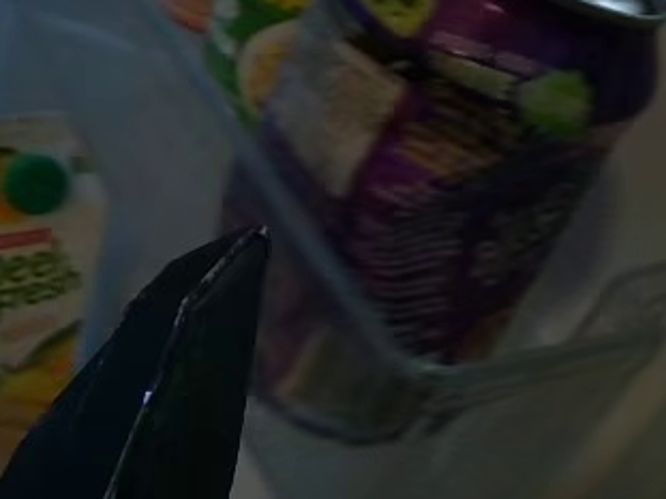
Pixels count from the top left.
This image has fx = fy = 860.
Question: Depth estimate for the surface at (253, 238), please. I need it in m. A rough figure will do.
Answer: 0.11

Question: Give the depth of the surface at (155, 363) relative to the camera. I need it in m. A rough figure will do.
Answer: 0.08

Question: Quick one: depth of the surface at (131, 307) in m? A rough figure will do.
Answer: 0.09

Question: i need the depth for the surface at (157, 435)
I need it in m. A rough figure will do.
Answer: 0.07

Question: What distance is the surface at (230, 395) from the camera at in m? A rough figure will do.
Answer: 0.10

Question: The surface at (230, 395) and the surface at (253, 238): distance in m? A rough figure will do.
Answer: 0.02

